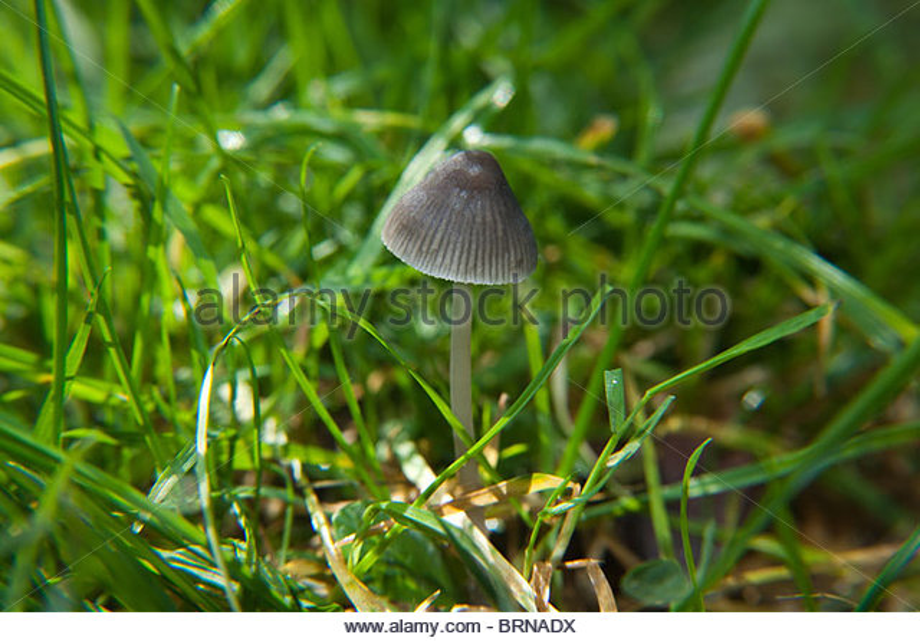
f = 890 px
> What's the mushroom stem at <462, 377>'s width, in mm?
I'd put it at 3 mm.
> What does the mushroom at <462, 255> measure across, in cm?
I'd put it at 2.0 cm.
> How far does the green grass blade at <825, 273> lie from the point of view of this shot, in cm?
Close to 15.5 cm.
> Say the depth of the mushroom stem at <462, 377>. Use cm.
Close to 13.1 cm.
